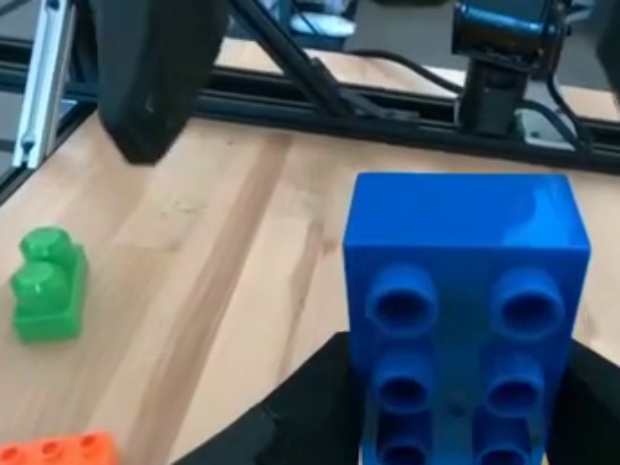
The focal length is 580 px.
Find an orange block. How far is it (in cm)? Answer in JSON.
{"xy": [80, 453], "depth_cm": 25.5}
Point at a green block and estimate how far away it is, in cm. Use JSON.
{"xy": [47, 282], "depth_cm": 30.9}
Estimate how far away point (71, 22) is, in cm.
46.3
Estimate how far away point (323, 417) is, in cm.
7.1
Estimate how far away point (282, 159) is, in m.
0.485
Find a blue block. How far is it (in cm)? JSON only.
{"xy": [467, 244], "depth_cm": 7.9}
